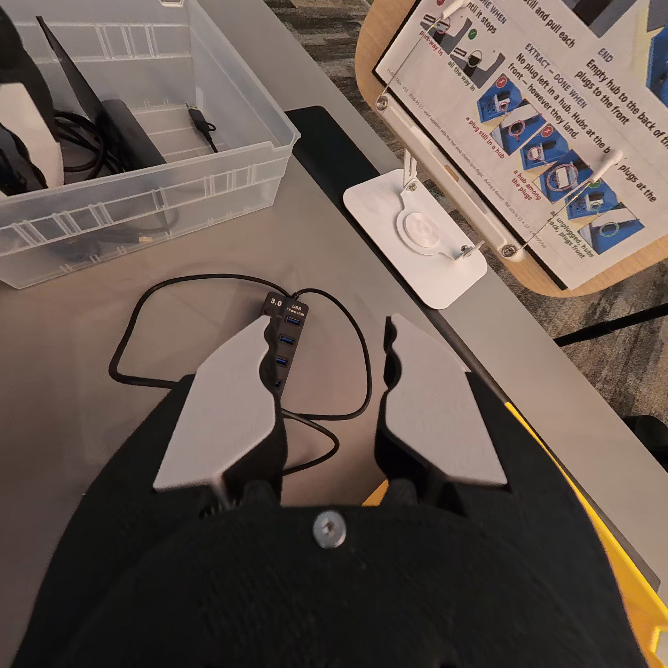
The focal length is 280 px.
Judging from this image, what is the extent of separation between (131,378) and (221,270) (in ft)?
0.455

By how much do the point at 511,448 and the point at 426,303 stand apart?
338 mm

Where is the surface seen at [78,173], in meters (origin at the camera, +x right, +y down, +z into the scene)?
(-0.270, -0.170, 0.296)

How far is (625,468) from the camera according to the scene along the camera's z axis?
406mm

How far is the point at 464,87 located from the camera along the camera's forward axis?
0.249 metres

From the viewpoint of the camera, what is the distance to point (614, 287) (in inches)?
77.40

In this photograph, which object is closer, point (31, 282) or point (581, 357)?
point (31, 282)

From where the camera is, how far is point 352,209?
404 mm

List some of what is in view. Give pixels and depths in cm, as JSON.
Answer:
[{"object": "white stand", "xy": [415, 231], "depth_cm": 42.0}, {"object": "bin", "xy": [216, 191], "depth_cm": 27.8}, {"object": "grey table", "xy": [72, 361], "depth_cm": 24.1}, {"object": "black USB hub", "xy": [289, 325], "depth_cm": 28.8}]

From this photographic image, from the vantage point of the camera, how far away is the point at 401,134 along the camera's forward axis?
276 mm

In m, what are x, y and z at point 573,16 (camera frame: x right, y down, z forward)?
(0.173, -0.230, 0.203)

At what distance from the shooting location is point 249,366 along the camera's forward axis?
95 mm

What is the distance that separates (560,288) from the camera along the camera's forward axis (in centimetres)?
26.1

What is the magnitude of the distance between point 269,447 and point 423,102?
0.332m

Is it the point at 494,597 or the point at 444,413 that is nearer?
the point at 494,597

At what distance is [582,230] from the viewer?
0.238 m

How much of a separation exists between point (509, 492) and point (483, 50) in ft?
1.097
